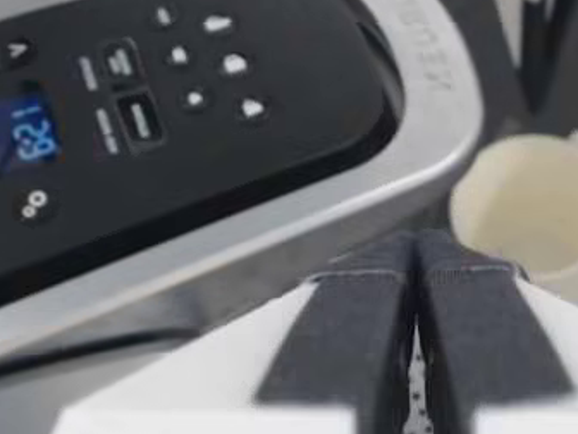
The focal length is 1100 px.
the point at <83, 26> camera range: 12.4 in.
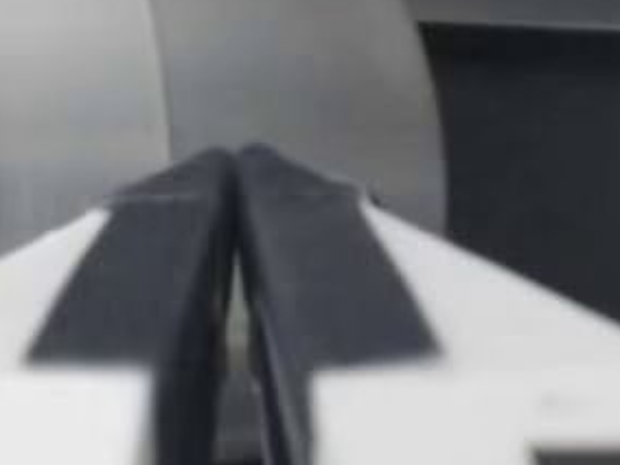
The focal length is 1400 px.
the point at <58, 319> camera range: 3.1 in.
